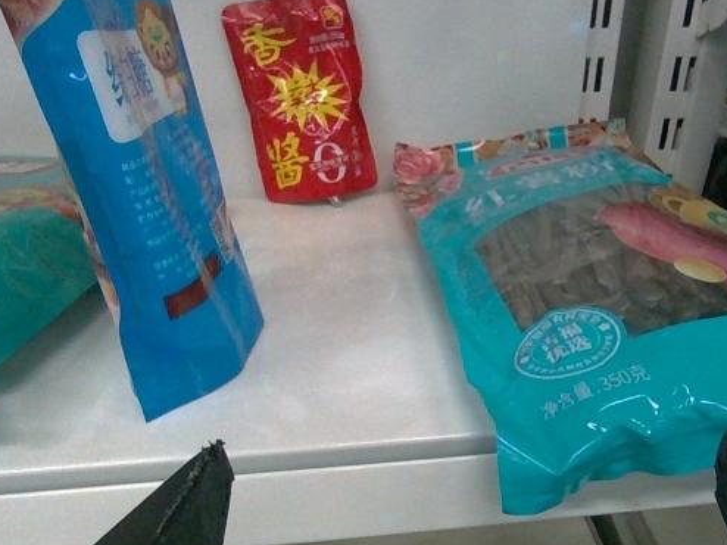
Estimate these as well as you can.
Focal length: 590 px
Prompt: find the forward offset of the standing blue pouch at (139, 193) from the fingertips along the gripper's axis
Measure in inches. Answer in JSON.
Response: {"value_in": 5.1}

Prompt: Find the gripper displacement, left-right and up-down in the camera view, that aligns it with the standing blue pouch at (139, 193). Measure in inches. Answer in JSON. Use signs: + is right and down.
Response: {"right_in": -4.1, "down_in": -0.4}

